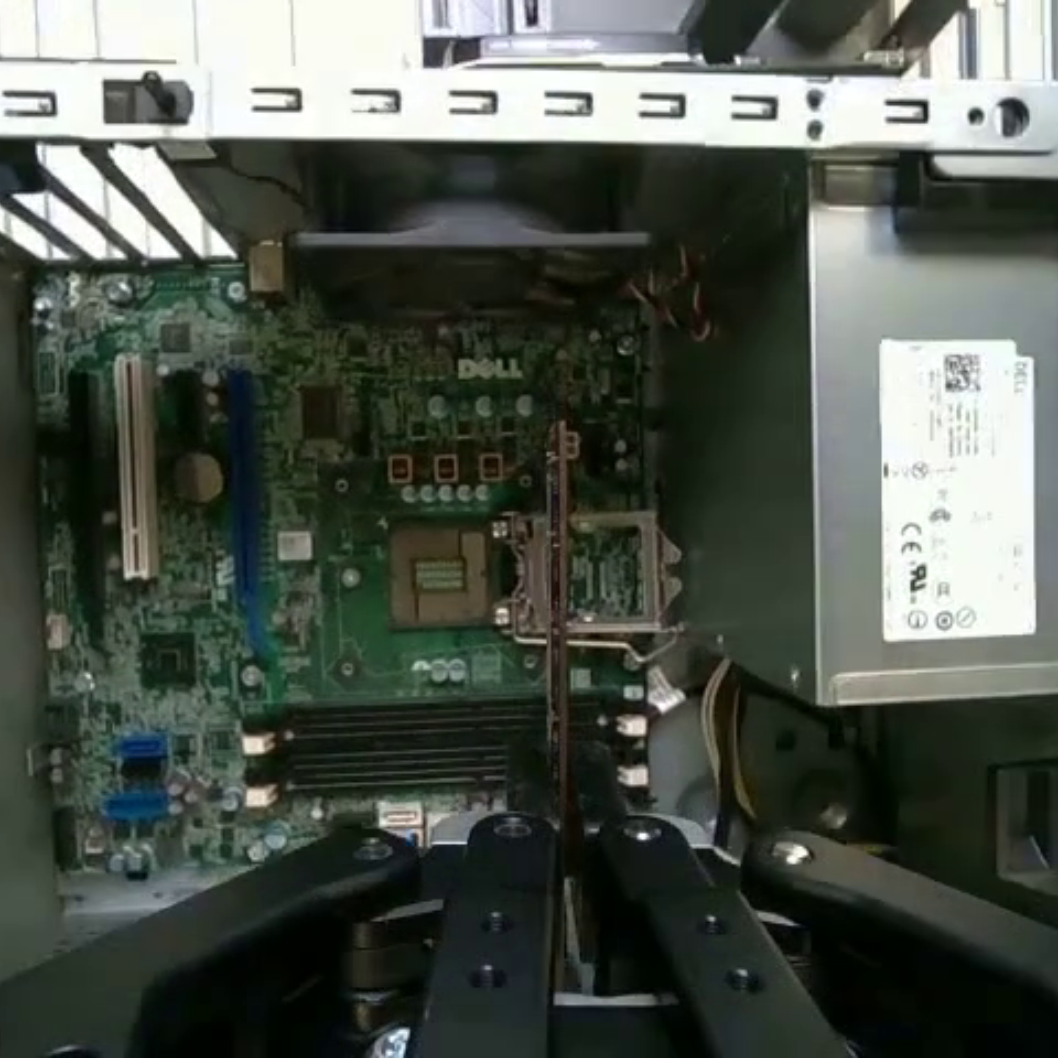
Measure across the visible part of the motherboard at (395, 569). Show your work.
True size ~ 24.4 cm
Edge pixels: (47, 573), (662, 566)
Size in the image = sqrt((662 - 47)**2 + (573 - 566)**2) = 615 px
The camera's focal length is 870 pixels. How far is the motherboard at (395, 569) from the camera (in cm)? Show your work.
Depth = focal length * true size / size in the image = 870 * 24.4 / 615 = 34.5 cm
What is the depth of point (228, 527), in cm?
35.1
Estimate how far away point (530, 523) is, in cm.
35.5
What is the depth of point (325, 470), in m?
0.353
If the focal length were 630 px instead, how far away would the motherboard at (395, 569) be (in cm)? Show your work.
Depth = focal length * true size / size in the image = 630 * 24.4 / 615 = 25.0 cm
